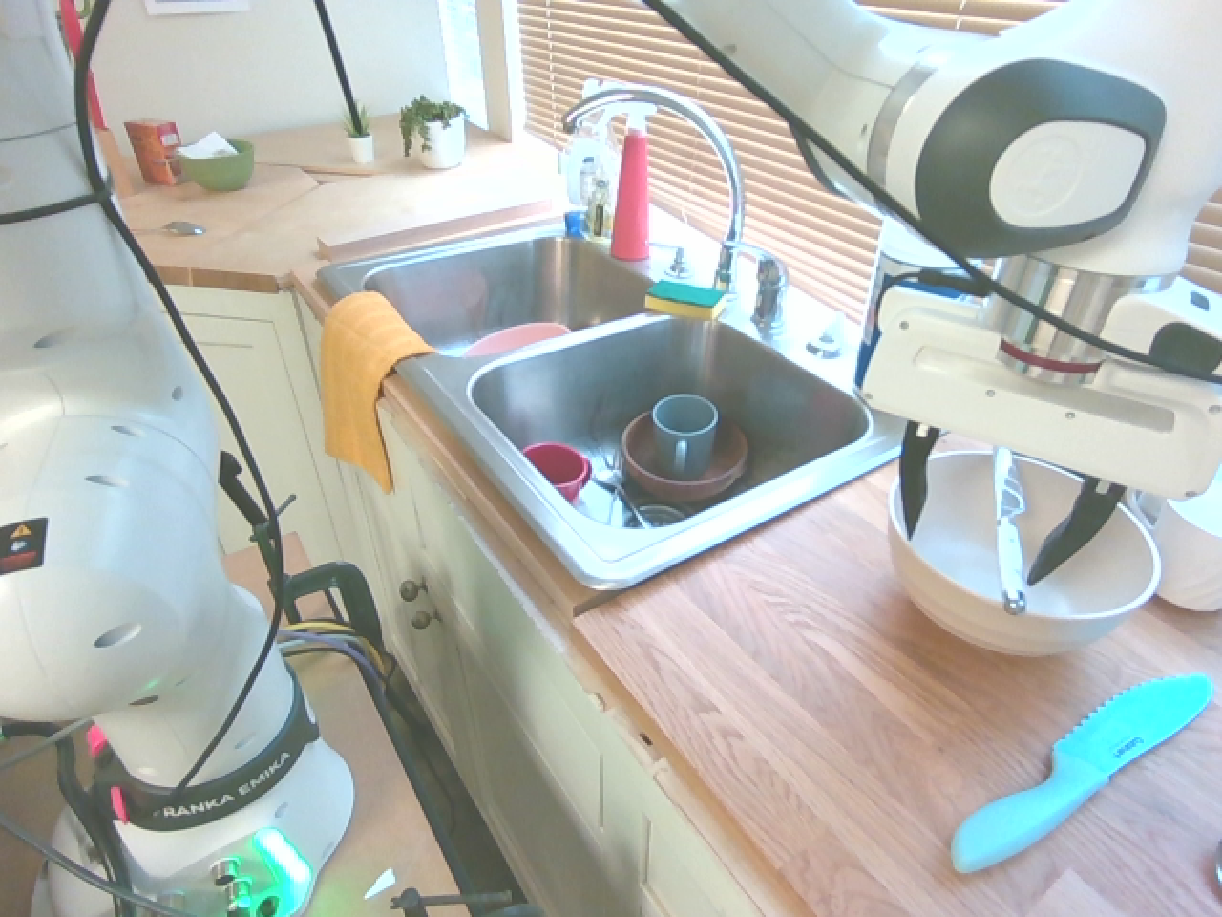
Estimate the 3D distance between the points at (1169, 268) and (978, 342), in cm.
9.8
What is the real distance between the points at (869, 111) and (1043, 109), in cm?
8.5
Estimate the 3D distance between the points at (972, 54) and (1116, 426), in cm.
22.4
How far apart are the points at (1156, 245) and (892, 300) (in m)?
0.143
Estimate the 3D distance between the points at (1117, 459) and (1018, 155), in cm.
20.6
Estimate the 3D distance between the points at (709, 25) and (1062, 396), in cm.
28.5
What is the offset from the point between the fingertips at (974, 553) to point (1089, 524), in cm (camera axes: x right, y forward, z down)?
3.9, -6.5, -2.6
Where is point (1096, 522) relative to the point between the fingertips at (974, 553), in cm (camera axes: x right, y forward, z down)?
4.1, -6.9, -2.7
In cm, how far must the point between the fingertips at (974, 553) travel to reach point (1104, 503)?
9.5
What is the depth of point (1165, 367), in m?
0.385
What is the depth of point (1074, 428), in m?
0.438
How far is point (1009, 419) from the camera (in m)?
0.457
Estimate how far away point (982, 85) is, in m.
0.316
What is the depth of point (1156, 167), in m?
0.345
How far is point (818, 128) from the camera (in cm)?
42.2
